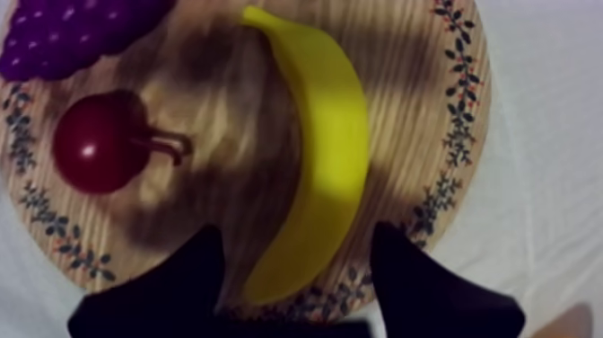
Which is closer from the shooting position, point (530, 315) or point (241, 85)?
point (241, 85)

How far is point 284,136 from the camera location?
181 mm

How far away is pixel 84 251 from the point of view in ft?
0.53

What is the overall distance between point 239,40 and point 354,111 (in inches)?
2.92

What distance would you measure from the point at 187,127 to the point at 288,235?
0.08 m

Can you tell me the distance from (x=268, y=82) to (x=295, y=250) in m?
0.09

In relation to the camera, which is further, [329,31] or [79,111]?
[329,31]

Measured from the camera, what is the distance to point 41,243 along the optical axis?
0.15m

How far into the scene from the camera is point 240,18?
17.2 centimetres

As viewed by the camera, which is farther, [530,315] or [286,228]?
[530,315]

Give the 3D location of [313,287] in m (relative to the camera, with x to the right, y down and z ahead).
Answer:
(0.001, 0.064, 0.184)

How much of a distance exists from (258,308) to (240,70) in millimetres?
129

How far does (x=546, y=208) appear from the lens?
22.5 centimetres

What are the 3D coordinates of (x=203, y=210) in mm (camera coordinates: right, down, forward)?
(-57, 21, 177)

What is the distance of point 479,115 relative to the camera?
18.9 cm

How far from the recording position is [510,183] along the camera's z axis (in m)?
0.21

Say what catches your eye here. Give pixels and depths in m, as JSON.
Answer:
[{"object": "wooden board", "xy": [409, 80], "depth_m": 0.186}, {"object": "small red fruit", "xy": [94, 153], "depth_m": 0.127}]

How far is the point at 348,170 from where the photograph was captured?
15.4 cm
